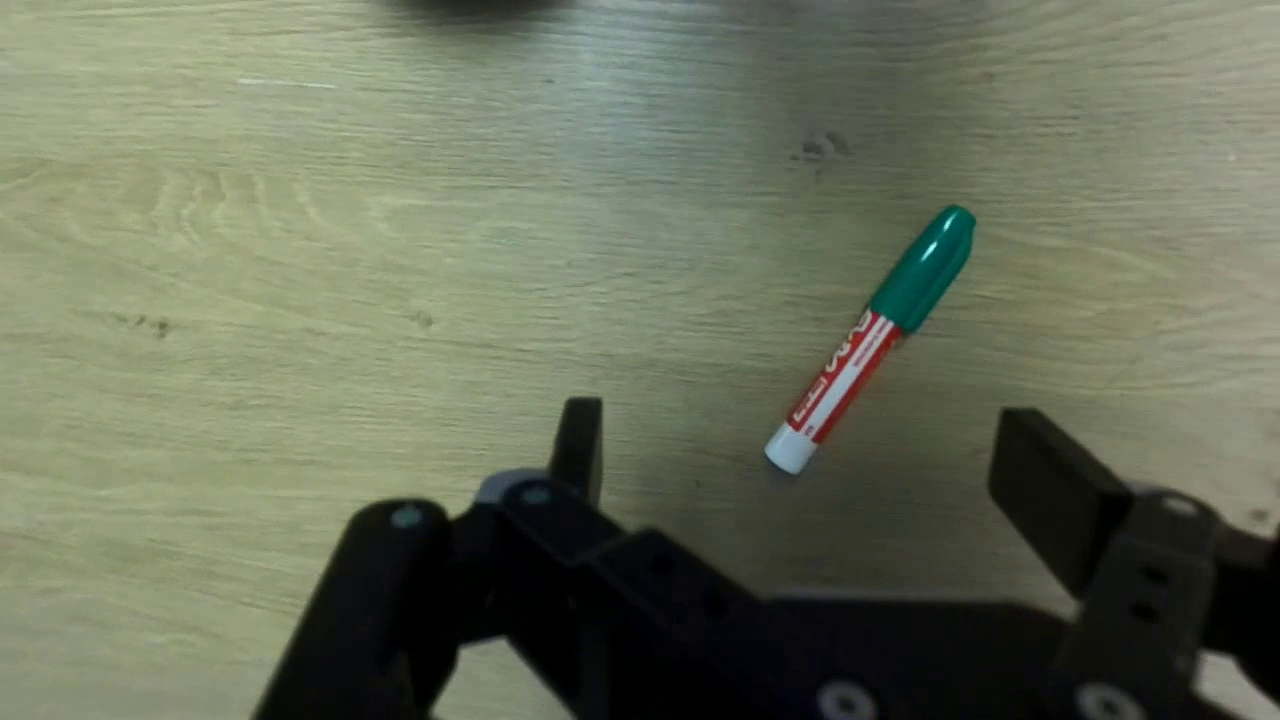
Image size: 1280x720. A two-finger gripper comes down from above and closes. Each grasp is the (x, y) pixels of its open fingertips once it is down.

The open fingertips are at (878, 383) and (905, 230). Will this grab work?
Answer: No

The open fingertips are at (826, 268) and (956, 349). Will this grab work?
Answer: Yes

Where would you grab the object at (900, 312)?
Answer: [[831, 312], [906, 364]]

